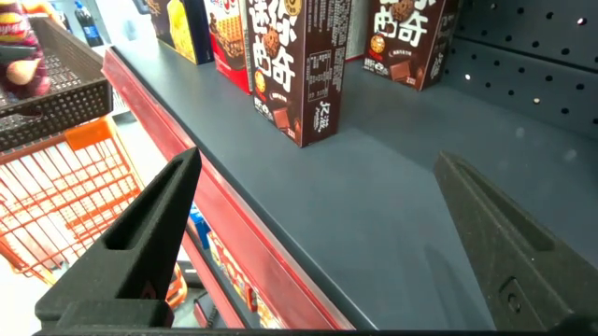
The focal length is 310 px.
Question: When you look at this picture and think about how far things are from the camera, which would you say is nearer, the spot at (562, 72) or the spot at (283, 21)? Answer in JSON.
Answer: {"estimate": "spot at (283, 21)"}

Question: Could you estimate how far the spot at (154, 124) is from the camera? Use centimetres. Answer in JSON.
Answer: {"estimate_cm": 36}

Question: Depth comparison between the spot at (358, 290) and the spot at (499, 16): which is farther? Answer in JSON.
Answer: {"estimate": "spot at (499, 16)"}

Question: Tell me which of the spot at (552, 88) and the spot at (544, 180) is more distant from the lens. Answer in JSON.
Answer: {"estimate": "spot at (552, 88)"}

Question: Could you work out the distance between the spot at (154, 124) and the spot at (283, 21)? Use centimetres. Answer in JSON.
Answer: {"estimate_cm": 21}

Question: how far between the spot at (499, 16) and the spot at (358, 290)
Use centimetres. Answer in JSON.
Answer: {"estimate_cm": 33}

